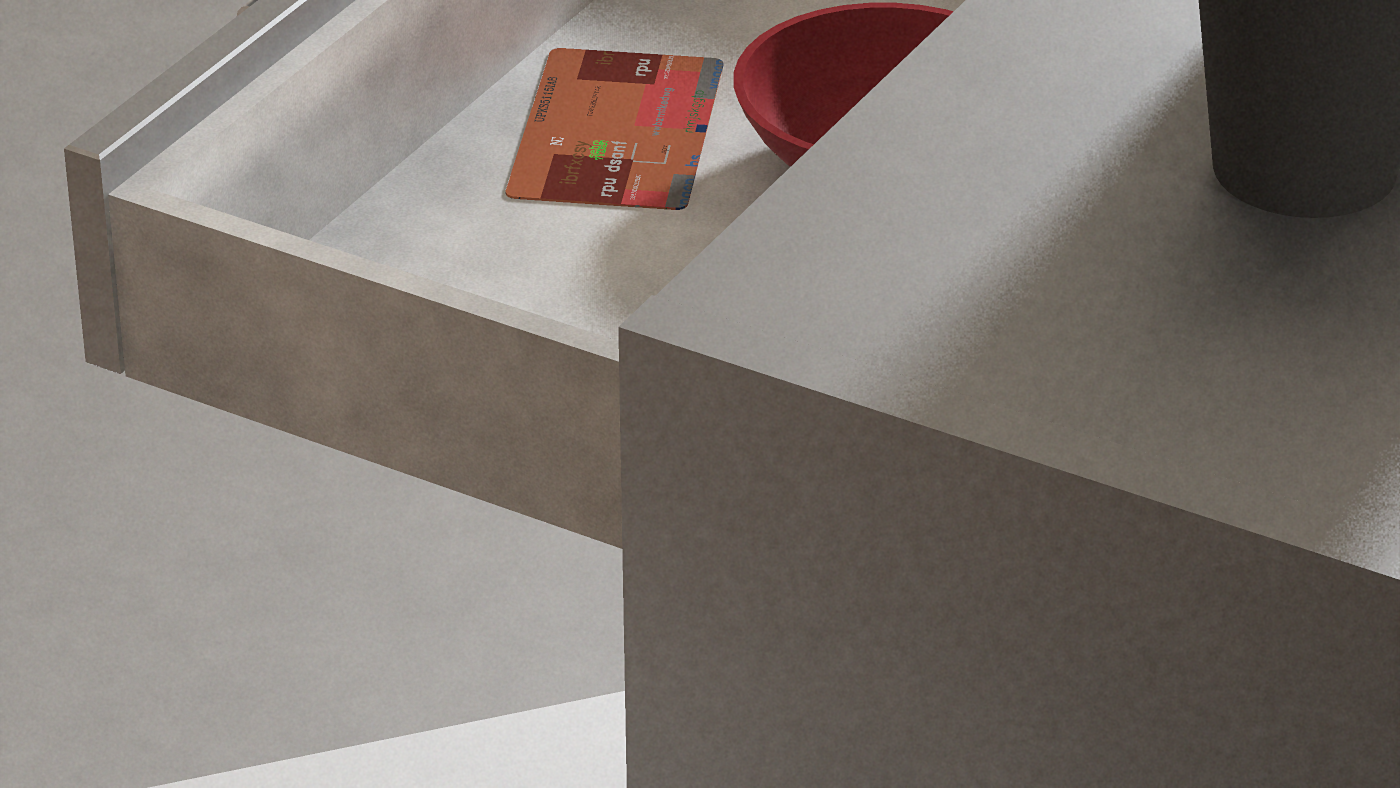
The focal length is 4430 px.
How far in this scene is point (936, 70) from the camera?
1.186 m

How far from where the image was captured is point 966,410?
1056 millimetres

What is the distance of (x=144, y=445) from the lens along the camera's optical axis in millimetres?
3061

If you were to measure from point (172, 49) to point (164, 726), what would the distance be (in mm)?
845

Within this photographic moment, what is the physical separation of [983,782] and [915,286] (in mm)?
124

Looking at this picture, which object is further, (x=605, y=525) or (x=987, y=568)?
(x=605, y=525)

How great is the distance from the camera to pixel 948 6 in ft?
4.557

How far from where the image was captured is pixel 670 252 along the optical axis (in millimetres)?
1274

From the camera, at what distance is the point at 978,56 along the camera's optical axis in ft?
3.911

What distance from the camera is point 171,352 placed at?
47.83 inches

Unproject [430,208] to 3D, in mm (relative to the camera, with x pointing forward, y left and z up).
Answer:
(1294, 79, 54)

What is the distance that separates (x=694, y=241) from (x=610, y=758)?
0.450 metres

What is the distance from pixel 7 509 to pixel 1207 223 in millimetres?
1973

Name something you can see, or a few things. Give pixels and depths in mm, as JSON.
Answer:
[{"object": "card", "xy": [616, 129], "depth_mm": 1328}]

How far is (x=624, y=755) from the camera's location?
169.0 centimetres

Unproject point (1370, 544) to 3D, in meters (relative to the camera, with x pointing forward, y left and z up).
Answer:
(1.012, -0.153, -0.034)

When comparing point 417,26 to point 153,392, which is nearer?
point 417,26

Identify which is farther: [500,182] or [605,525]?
[500,182]
